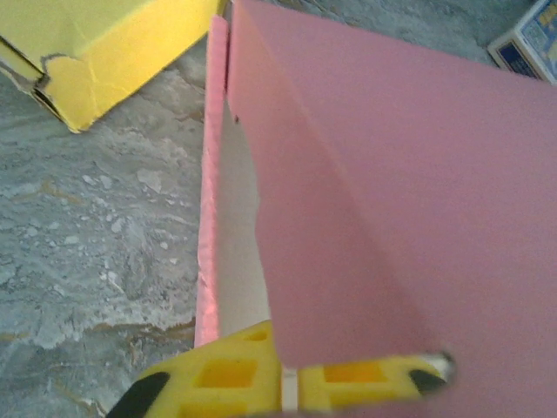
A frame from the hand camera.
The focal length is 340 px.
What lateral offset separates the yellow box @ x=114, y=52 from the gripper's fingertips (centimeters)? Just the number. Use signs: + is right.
-5.4
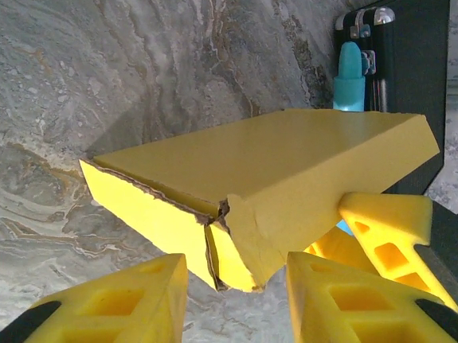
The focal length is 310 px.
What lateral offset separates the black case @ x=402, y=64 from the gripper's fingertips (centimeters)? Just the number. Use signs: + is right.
18.9
